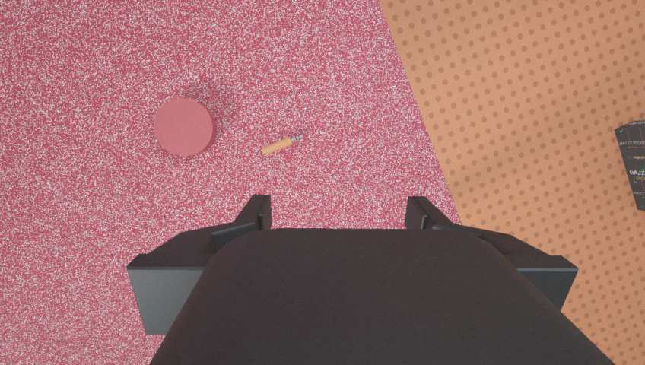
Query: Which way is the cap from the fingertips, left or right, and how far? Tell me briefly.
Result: Close to 14.4 cm left.
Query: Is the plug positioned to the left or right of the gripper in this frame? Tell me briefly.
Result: Left for the plug.
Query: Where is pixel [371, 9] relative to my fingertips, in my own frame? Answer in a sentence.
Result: Move the gripper 5.1 cm right, 11.9 cm up and 24.3 cm forward.
